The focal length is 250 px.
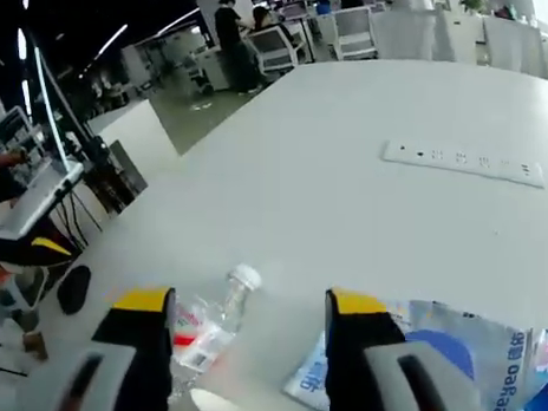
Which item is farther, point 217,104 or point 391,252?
point 217,104

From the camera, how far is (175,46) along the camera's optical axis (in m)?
4.281

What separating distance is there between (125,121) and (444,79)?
1879 mm

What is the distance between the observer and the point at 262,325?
9.06 inches

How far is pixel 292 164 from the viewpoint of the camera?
414 millimetres

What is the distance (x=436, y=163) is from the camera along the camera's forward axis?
31.2 cm

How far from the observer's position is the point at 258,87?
323.2 cm

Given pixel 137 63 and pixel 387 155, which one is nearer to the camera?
pixel 387 155

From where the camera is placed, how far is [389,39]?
949 millimetres

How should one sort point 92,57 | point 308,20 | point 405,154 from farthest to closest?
point 92,57 → point 308,20 → point 405,154

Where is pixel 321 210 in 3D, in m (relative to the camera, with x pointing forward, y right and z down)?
(0.321, 0.063, 0.007)

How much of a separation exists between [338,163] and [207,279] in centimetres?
25.8

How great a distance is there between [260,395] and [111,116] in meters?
2.317

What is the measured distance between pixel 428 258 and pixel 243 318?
20.4 centimetres

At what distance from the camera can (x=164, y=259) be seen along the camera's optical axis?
334 mm

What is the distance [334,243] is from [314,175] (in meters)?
0.134

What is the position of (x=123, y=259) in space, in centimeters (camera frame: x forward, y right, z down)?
(35.6, -24.9, 9.7)

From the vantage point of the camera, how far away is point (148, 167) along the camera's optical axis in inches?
69.64

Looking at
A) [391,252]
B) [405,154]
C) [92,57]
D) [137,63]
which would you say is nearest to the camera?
[391,252]

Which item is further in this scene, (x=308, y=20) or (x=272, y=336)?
(x=308, y=20)

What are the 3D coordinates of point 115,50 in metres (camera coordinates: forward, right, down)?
(3.611, -3.242, -3.202)

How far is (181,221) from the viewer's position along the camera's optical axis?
0.388 metres

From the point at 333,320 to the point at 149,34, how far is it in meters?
5.864
